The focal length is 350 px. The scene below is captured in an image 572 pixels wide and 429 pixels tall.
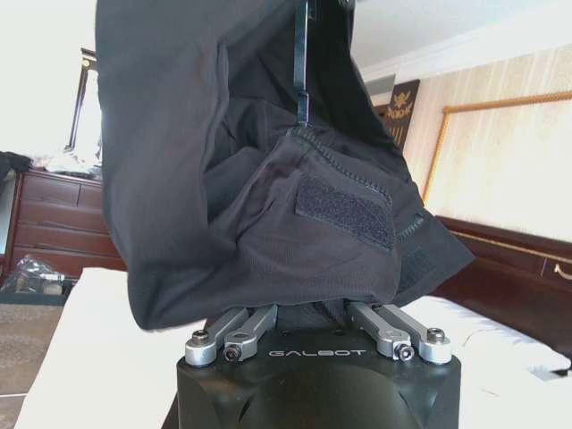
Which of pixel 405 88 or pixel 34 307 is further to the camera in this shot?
pixel 405 88

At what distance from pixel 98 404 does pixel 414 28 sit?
9.624ft

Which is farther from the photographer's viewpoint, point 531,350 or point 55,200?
point 55,200

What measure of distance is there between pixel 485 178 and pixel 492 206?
7.66 inches

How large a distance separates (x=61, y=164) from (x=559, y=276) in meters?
3.228

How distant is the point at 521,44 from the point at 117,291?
2627 mm

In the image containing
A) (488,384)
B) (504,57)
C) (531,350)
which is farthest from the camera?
(504,57)

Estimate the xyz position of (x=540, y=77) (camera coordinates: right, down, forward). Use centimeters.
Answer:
(146.9, -83.1, 203.7)

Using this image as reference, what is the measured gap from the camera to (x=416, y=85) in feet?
9.612

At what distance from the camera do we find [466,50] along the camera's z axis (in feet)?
8.279

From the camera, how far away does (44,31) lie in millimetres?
2778

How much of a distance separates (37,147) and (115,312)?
2.239 metres

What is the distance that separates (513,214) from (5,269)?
3.405 m

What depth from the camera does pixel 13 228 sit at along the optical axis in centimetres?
252.1

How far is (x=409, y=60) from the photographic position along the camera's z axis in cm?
304.5

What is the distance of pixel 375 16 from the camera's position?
2.565m

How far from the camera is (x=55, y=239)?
2.632 meters

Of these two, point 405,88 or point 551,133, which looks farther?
point 405,88

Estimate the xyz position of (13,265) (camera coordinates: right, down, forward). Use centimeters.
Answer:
(-199.4, 33.5, 254.5)

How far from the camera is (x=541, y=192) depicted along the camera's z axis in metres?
1.917

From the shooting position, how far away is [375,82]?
3.436 meters

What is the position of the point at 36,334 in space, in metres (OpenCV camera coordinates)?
(-1.435, 0.655, 1.996)

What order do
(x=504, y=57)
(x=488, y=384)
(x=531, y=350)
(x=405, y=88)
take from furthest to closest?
(x=405, y=88) → (x=504, y=57) → (x=531, y=350) → (x=488, y=384)
